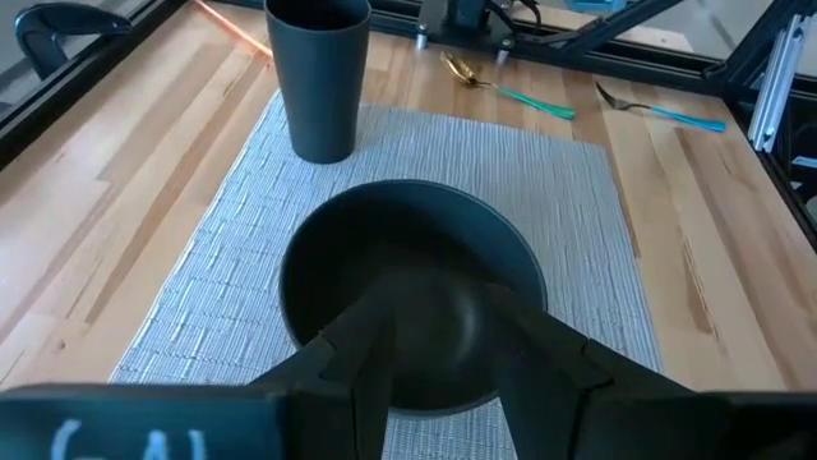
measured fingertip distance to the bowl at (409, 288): 194 millimeters
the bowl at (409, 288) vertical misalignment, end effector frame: down by 85 millimeters
